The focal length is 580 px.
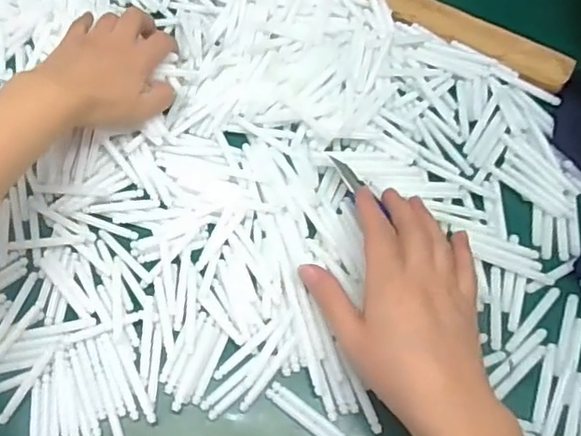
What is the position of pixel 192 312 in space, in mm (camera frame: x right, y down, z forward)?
(-69, 65, 400)

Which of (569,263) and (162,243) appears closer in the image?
(162,243)

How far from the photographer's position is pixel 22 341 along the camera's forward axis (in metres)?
0.371

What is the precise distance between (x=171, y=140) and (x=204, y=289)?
12.3 cm

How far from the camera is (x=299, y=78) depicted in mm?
486

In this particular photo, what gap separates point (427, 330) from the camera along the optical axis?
357 millimetres

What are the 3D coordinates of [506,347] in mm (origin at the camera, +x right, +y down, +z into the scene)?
(137, 84, 426)

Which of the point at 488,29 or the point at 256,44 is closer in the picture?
the point at 256,44

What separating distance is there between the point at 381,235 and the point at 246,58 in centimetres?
19.7

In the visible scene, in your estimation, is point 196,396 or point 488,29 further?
point 488,29

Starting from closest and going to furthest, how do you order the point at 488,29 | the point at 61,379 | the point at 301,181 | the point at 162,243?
the point at 61,379 → the point at 162,243 → the point at 301,181 → the point at 488,29

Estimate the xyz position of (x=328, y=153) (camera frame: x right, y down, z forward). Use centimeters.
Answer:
(2.6, -5.1, 46.4)

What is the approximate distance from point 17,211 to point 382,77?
1.037ft

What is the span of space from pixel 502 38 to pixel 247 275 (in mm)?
311

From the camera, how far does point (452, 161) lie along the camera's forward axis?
0.484m

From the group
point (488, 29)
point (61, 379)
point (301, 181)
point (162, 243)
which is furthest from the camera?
point (488, 29)

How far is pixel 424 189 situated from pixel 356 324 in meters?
0.142

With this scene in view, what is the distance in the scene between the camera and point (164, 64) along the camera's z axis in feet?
1.506

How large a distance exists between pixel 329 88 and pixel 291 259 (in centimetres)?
15.3

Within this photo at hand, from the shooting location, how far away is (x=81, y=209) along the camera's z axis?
16.37 inches

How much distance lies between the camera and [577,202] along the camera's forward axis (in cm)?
47.5

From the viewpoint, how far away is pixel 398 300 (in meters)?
0.366

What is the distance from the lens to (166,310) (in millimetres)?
398
